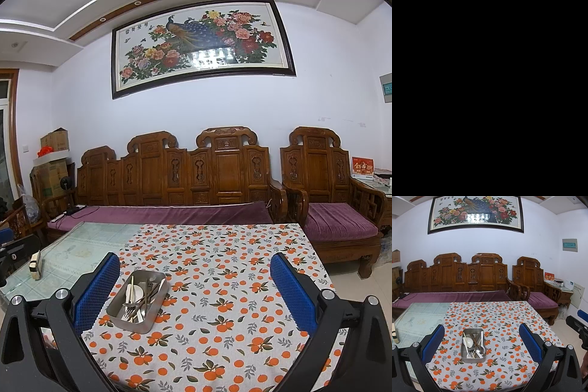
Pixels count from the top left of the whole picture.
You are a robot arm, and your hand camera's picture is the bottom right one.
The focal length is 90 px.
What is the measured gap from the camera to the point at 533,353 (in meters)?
0.07

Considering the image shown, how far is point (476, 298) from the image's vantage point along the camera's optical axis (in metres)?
1.30

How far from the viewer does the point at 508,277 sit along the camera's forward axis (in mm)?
1688

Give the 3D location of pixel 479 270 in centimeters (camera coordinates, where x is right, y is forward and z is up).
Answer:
(-16.6, 153.5, 39.9)

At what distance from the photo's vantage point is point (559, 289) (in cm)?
119.0

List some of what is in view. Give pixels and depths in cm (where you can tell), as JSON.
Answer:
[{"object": "white spoon", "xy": [469, 341], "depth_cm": 46.0}, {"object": "small wooden block", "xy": [394, 333]}, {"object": "steel tray", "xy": [464, 358], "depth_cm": 33.1}, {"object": "carved wooden sofa", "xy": [458, 280], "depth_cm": 150.9}, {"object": "metal spoon", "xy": [478, 351], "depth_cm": 41.0}, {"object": "orange-print tablecloth", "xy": [505, 324], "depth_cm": 65.3}]

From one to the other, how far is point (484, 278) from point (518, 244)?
0.91m

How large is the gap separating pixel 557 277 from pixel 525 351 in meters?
2.03

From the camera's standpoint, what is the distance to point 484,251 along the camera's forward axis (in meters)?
1.49

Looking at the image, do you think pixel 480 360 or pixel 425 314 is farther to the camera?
pixel 425 314

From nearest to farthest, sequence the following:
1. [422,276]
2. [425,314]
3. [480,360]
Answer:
[480,360] → [425,314] → [422,276]

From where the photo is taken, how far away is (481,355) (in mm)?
390

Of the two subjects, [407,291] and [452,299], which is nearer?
[452,299]

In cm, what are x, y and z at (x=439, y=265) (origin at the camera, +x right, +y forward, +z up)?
(-88.4, 142.6, 52.1)

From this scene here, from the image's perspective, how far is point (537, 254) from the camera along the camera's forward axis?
62.42 inches

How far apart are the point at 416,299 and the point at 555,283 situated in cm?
264.4

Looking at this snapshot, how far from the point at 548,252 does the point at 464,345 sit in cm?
218.5

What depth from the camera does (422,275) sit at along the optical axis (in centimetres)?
140.0
